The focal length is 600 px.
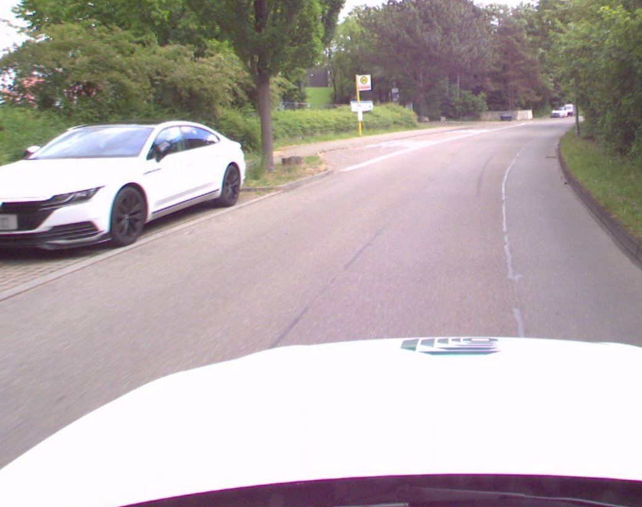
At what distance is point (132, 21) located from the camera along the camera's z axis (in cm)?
2457

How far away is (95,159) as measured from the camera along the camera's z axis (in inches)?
303

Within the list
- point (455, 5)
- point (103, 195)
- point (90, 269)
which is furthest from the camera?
point (455, 5)

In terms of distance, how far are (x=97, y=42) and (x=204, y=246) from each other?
9117 millimetres

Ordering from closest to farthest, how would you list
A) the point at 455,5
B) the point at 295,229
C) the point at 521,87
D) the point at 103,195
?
the point at 103,195 < the point at 295,229 < the point at 455,5 < the point at 521,87

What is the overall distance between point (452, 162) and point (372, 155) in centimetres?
405

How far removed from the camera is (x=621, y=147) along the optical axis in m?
15.4

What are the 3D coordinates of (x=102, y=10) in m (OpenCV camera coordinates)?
(-8.48, -9.39, 24.07)

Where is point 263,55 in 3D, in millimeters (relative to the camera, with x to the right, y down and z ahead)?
(-1316, -4385, 13479)

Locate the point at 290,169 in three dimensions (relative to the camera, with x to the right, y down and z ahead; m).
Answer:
(-0.67, -1.91, 14.25)

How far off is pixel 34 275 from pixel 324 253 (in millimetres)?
2752

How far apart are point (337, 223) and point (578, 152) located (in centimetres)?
938

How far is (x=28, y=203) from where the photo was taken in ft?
22.7

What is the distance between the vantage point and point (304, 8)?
477 inches

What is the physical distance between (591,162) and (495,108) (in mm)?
61182

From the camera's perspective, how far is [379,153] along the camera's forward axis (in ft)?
69.5

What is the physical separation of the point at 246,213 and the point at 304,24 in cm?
702

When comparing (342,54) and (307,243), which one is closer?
(307,243)

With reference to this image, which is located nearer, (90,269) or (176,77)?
(90,269)

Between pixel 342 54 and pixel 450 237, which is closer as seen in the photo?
pixel 450 237

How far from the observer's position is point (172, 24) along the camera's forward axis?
22270 millimetres

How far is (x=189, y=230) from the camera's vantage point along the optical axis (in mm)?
8457

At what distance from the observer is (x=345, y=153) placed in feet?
70.5
